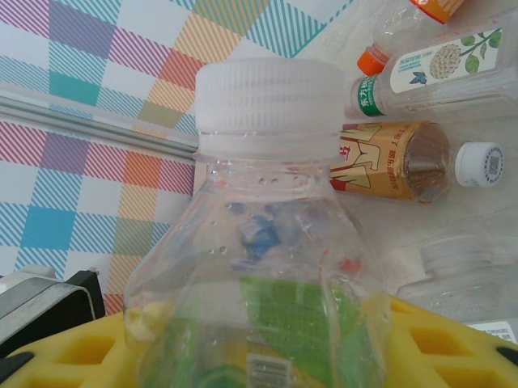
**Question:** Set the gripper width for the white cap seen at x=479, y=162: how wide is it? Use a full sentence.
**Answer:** Side to side, the width of the white cap seen at x=479, y=162 is about 3 centimetres.

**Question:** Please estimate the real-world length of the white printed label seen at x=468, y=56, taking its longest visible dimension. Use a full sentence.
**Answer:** Lengthwise, the white printed label seen at x=468, y=56 comes in at around 7 centimetres.

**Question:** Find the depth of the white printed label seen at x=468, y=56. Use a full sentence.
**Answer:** The white printed label seen at x=468, y=56 lies at roughly 21 centimetres from the camera.

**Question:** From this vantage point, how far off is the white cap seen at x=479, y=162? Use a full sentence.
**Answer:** Measured from the camera, the white cap seen at x=479, y=162 is 20 centimetres away.

